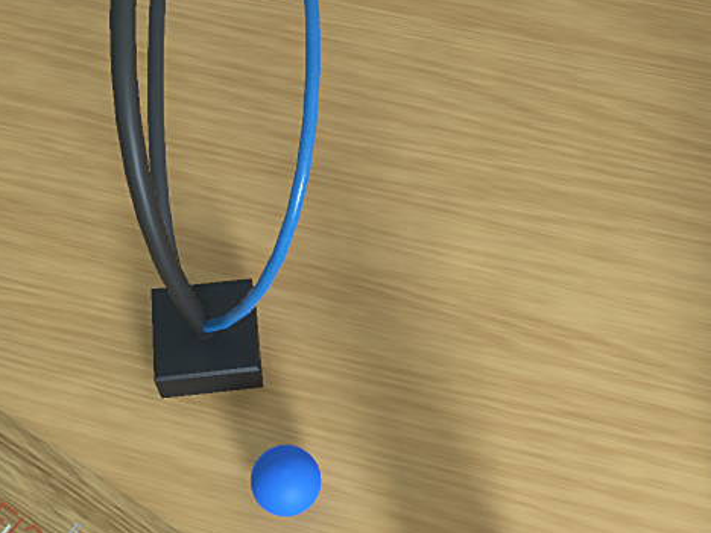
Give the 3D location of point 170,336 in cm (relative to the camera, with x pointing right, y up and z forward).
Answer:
(-11.8, -4.5, 61.2)

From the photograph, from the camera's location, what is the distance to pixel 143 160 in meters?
0.521

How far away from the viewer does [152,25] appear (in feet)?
1.927

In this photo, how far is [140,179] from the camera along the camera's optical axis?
523 mm

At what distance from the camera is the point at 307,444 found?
0.611m

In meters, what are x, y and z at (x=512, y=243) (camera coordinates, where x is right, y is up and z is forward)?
(0.111, 0.016, 0.686)

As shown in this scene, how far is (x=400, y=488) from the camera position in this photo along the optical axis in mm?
598

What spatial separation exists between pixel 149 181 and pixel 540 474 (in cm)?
29.9

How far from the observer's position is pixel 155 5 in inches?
23.28

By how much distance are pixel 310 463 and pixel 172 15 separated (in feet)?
1.340

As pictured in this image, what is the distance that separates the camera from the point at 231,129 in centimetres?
73.3

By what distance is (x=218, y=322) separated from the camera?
579 millimetres

